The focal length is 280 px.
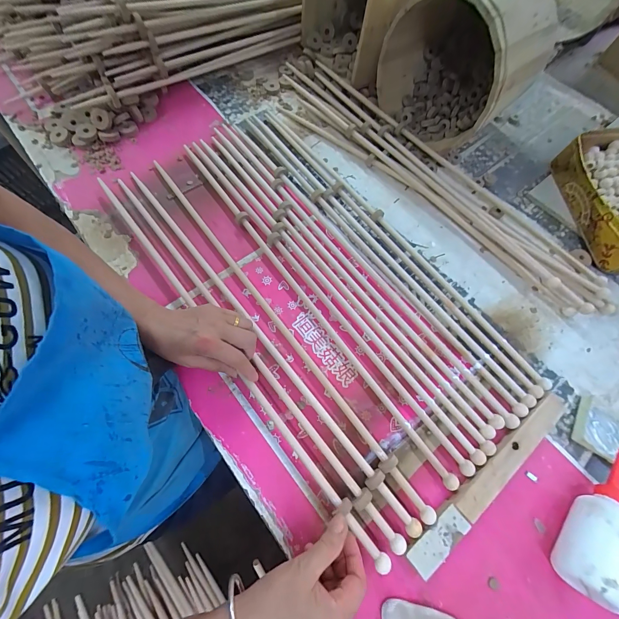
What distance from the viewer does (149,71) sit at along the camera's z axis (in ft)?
1.818

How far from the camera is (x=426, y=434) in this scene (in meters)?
0.386

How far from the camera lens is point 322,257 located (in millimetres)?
482

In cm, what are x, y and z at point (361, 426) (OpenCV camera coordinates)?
(7.1, 15.8, 38.7)

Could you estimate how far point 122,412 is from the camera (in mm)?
245

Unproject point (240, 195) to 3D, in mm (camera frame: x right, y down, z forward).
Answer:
(-126, -209, 522)

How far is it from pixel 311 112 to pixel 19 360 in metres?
0.652

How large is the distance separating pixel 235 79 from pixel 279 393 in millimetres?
708

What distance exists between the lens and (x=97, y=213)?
49.4 cm

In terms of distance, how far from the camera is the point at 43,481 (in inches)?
6.85

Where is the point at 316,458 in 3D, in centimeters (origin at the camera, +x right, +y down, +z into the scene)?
(0.9, 19.3, 37.0)

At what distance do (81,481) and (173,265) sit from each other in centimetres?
33.4

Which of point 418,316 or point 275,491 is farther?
point 418,316

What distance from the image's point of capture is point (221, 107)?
2.027 feet

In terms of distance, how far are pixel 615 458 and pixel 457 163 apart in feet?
1.762

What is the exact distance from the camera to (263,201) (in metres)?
0.515

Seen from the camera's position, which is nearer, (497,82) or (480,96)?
(497,82)

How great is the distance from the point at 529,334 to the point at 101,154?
825 millimetres

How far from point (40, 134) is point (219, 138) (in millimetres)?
343

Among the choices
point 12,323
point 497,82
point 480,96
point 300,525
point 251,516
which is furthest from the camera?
point 251,516

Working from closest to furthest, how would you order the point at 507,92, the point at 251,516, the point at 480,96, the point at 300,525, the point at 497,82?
the point at 300,525
the point at 497,82
the point at 507,92
the point at 480,96
the point at 251,516

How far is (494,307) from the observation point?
1.520 ft

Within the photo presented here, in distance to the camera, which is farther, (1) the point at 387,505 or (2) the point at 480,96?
(2) the point at 480,96
